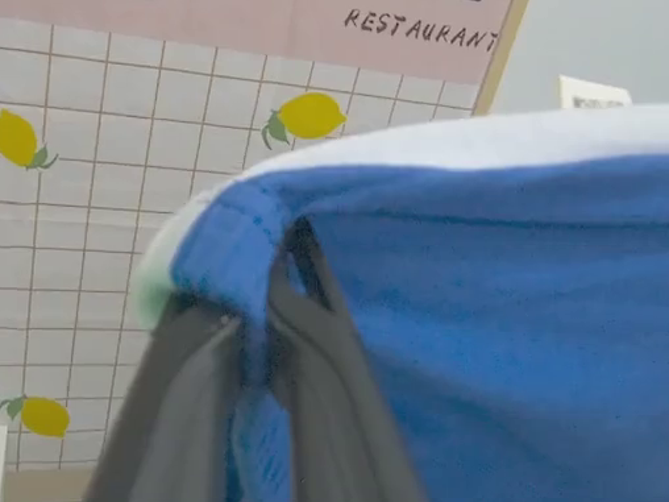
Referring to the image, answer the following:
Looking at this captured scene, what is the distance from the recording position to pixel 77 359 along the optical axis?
0.689 metres

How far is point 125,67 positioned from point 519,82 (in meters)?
0.594

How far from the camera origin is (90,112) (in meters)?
0.549

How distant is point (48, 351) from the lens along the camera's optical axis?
669mm

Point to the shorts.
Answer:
(642, 352)

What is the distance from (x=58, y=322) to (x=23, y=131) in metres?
0.218

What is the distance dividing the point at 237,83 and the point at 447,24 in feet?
0.722

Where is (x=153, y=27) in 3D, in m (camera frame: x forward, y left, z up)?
(0.531, 0.157, 0.196)

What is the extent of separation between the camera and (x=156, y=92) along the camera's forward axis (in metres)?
0.564

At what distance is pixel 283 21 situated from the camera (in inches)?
22.67

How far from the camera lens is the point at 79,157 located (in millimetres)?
567

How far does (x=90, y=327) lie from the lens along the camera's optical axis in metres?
0.673

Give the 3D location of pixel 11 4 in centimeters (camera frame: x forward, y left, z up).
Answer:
(47.4, 26.2, 20.0)

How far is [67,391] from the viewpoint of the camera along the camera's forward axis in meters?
0.707
